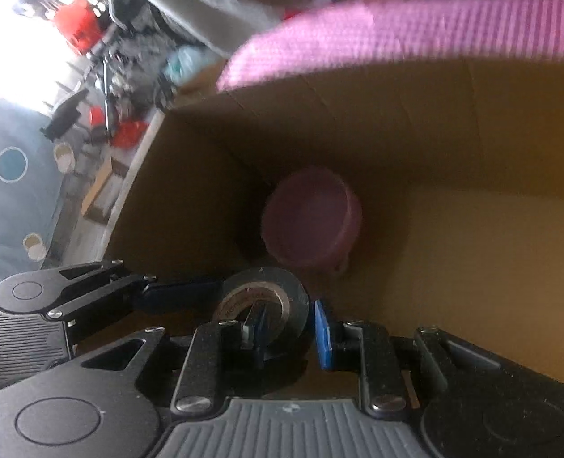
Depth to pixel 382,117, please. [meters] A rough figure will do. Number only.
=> 0.17
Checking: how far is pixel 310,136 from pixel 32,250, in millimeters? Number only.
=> 2123
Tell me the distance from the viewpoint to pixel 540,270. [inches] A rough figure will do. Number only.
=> 6
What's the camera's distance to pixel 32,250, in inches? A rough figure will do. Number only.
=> 64
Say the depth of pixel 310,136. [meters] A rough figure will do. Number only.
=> 0.21
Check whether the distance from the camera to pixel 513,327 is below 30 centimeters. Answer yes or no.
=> Yes
